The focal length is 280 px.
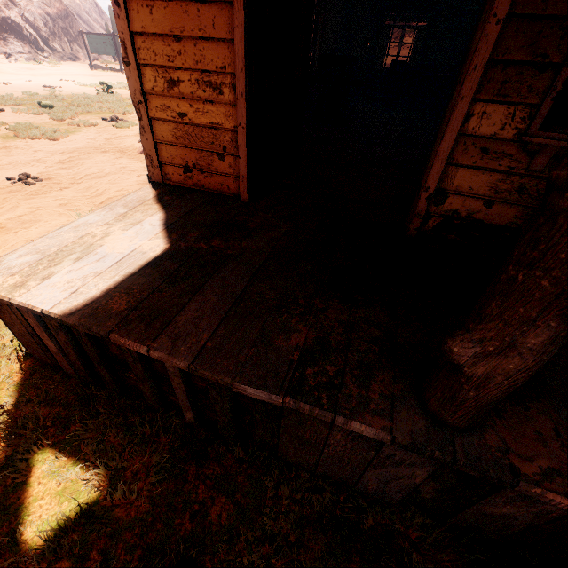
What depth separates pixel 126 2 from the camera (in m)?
2.32

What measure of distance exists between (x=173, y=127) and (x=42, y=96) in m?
14.0

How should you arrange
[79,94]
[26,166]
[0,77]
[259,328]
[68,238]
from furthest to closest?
[0,77] > [79,94] > [26,166] > [68,238] > [259,328]

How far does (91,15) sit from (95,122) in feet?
144

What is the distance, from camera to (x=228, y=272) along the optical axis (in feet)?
6.66

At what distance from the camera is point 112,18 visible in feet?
86.9

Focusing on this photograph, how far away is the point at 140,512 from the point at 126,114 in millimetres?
12693

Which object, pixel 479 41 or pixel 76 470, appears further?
pixel 76 470

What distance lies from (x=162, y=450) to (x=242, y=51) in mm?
3010

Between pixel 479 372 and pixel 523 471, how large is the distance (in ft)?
1.64

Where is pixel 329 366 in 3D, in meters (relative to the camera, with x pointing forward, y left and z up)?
(1.47, -0.24, -0.43)

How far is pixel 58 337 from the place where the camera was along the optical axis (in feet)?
6.46

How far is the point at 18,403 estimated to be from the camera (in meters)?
2.15

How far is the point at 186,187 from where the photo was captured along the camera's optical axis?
3158 mm

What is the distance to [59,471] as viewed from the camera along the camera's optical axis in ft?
6.20

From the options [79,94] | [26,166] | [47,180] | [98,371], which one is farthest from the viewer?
[79,94]

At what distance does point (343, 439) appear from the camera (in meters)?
1.54

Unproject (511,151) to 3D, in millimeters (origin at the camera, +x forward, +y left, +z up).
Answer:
(2068, -1658, 966)

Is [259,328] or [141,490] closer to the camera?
[259,328]

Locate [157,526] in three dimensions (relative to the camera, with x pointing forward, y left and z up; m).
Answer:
(1.72, 0.77, -1.47)

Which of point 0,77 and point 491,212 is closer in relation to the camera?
point 491,212

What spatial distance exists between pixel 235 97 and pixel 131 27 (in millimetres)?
1033

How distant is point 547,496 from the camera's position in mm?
1100
